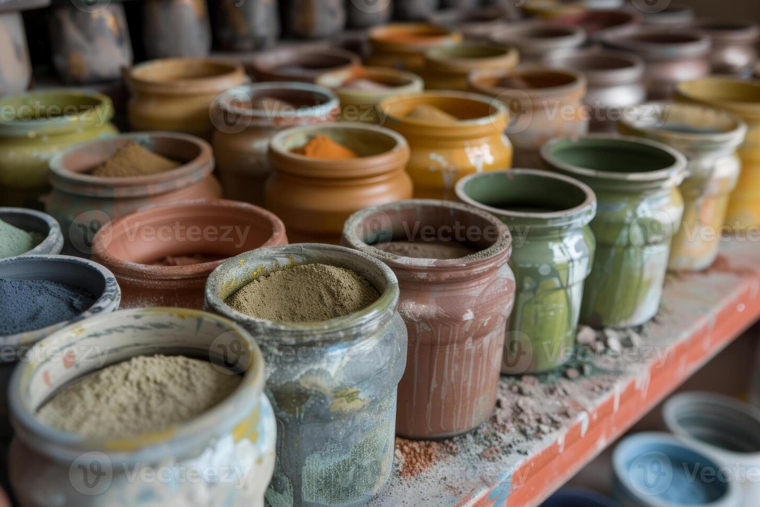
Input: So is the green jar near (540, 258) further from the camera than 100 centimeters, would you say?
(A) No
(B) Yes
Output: A
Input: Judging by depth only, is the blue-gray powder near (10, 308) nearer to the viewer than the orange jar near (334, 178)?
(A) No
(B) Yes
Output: B
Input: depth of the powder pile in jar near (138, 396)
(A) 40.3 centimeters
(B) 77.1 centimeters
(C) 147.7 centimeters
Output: A
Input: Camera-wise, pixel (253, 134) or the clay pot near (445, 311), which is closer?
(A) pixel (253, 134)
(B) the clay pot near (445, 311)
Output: B
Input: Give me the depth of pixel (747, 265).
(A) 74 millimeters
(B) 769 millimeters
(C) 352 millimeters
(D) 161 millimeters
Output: B
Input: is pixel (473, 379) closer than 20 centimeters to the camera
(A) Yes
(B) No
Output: B
